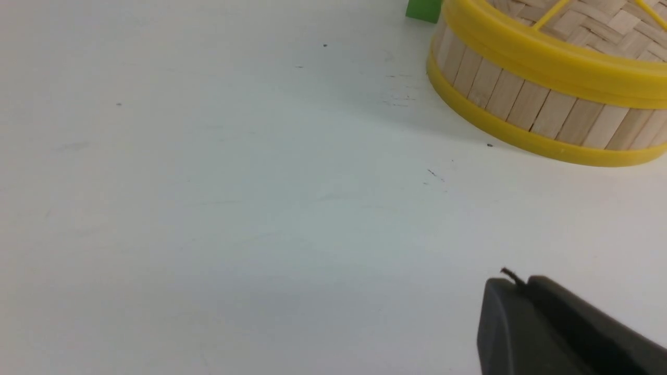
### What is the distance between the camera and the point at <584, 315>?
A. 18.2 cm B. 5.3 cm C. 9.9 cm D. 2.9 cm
C

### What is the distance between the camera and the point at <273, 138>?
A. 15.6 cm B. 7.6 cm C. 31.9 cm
C

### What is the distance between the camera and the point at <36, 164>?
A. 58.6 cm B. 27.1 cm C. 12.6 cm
B

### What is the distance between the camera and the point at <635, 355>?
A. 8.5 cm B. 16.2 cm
A

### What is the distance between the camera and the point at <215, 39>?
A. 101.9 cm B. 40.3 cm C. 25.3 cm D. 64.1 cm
B

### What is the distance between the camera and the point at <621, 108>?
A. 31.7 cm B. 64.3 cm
A

